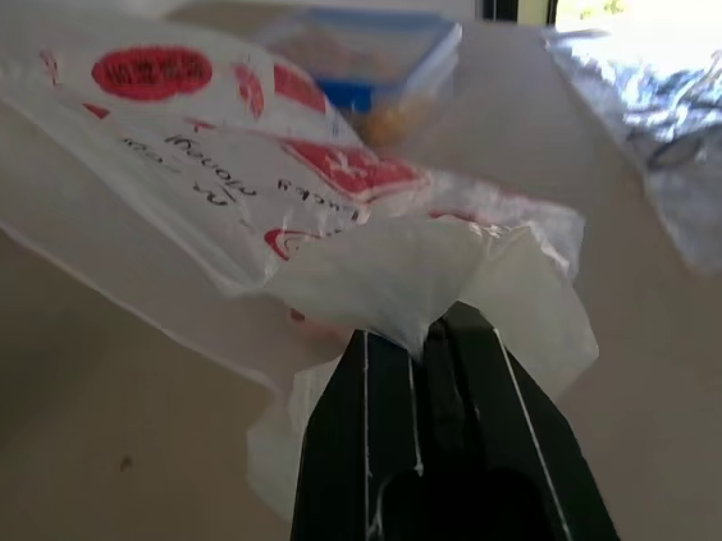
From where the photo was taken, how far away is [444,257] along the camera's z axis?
86mm

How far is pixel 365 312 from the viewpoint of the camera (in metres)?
0.084

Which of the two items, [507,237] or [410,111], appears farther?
[410,111]

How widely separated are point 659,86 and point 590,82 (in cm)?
5.8

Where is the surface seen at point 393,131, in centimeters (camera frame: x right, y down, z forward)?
(3.0, -13.0, 46.8)

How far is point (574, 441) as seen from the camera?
0.063 metres

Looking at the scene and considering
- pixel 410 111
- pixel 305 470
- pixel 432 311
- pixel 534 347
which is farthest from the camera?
pixel 410 111

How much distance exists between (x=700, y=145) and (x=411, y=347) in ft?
1.271

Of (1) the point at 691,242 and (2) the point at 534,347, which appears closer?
(2) the point at 534,347

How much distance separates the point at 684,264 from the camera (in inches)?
12.30

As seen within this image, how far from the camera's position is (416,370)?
0.072 meters

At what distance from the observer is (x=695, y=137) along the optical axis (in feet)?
1.207

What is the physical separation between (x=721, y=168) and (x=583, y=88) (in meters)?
0.154

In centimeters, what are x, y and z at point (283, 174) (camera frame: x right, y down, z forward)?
(-2.4, -3.0, 15.8)

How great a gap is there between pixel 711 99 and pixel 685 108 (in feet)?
0.063

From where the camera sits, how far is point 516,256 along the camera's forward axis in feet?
0.346

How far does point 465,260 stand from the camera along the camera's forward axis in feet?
0.289

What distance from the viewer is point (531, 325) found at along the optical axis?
0.111 m

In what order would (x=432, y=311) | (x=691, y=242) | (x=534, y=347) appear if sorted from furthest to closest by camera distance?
1. (x=691, y=242)
2. (x=534, y=347)
3. (x=432, y=311)

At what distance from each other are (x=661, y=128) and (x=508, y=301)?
0.367m

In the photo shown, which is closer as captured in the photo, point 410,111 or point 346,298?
point 346,298

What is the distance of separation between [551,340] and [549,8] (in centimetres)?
101.4

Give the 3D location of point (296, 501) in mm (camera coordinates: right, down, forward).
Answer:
(-7, 26, 57)
